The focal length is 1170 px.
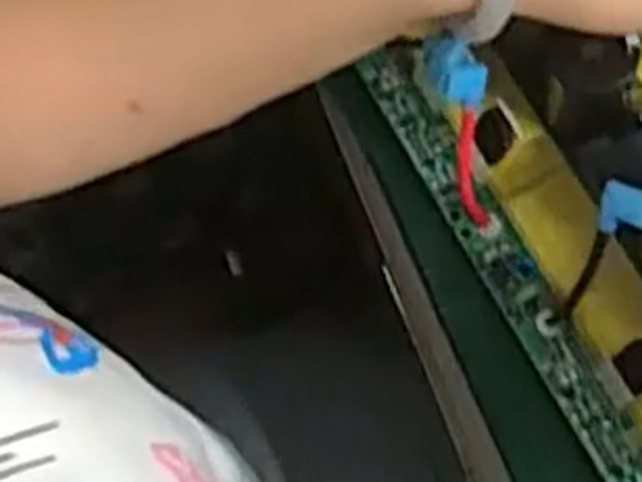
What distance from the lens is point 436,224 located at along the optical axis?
42.1 centimetres

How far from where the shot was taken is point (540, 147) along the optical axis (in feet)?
1.33

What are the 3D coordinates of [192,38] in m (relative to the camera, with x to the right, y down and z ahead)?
(-0.038, -0.062, 0.363)

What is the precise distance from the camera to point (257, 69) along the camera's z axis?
371 millimetres

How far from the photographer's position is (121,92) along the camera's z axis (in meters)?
0.38

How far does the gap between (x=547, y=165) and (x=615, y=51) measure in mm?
59

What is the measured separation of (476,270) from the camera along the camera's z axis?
15.85 inches

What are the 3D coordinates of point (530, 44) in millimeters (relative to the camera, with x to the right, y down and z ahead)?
(72, -67, 391)

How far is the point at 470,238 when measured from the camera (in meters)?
0.40

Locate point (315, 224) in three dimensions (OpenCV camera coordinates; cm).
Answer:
(-0.2, -1.5, 99.7)

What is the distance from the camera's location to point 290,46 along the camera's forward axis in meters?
0.36

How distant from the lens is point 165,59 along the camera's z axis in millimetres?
368

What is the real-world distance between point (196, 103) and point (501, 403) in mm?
144

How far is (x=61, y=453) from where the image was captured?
29.0cm
